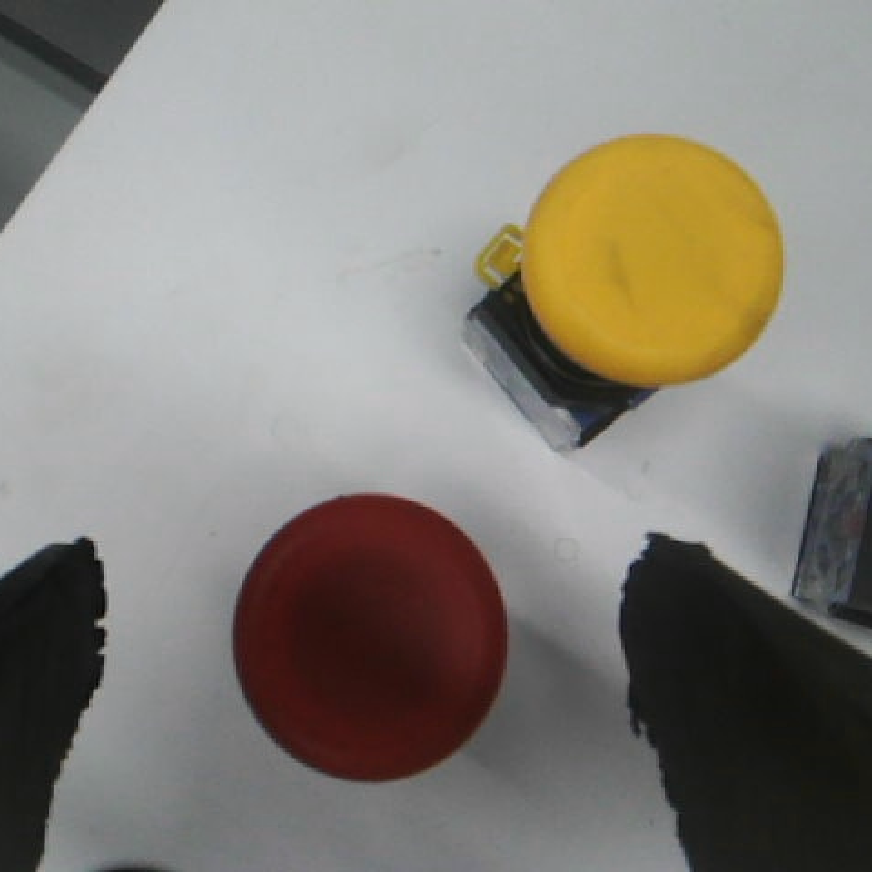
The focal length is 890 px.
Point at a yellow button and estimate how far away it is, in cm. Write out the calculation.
Pixel: (653, 264)
Edges: (524, 260), (782, 260)
Span in pixels = 782 - 524 = 258 px
Actual span ~ 3.8 cm
Depth = focal length * actual span / span in pixels = 890 * 3.8 / 258 = 13.1 cm
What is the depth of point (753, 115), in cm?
21.6
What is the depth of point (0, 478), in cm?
20.1
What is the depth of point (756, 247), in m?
0.132
